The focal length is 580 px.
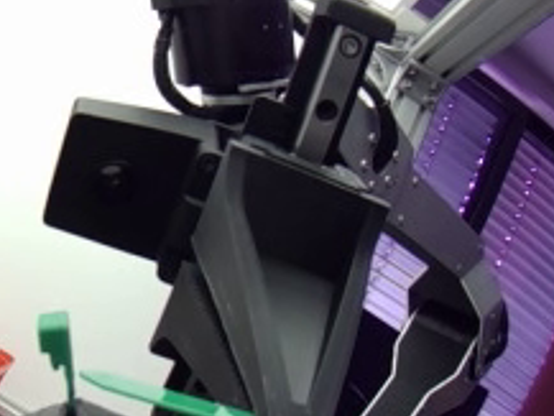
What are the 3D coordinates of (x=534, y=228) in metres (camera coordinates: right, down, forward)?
(1.369, 0.071, 2.816)

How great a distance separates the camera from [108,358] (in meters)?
0.769

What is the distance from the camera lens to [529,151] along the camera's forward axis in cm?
285.2

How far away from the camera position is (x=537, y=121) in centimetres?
277.5

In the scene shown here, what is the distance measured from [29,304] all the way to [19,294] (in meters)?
0.021

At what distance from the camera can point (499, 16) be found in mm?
634

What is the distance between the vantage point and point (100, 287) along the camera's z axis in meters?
0.776

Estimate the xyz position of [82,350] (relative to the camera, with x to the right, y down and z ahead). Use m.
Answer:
(-0.268, 0.202, 0.762)

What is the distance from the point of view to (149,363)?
77.9 cm

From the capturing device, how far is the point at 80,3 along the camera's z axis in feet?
2.661

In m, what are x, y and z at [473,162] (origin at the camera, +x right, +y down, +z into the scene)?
(1.001, -0.235, 2.789)

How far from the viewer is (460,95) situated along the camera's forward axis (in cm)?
281.0

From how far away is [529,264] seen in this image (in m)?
2.791
